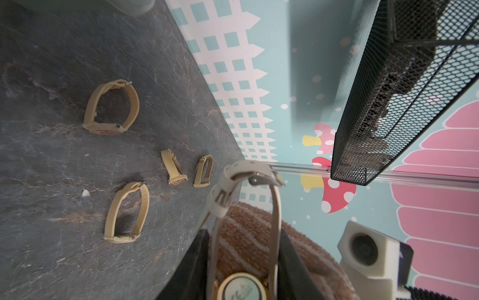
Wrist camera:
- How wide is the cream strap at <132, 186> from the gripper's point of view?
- 2.1 inches
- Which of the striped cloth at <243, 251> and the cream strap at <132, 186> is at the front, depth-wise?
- the striped cloth
